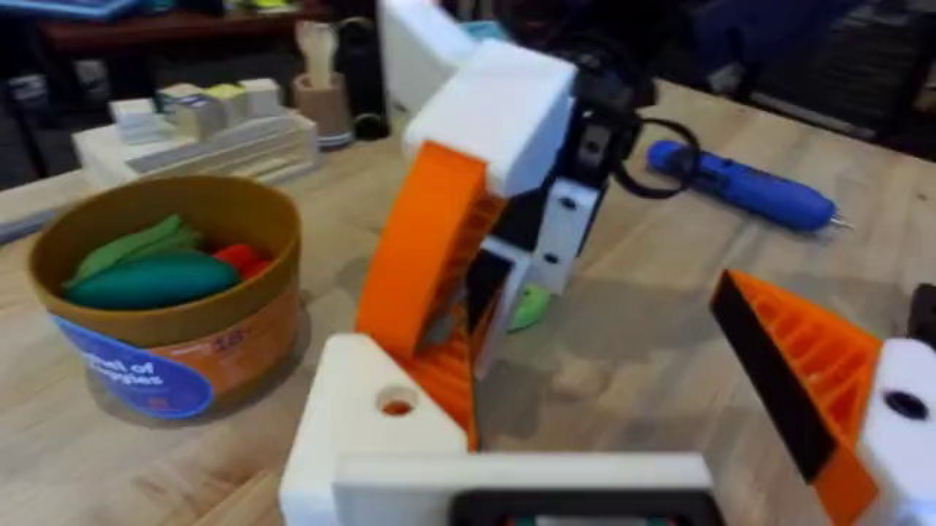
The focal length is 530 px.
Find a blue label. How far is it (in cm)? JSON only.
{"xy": [154, 385], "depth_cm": 28.4}
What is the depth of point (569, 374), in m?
0.38
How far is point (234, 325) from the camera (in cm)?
28.1
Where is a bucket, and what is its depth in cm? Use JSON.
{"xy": [180, 358], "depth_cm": 27.4}
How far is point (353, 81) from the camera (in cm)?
30.7
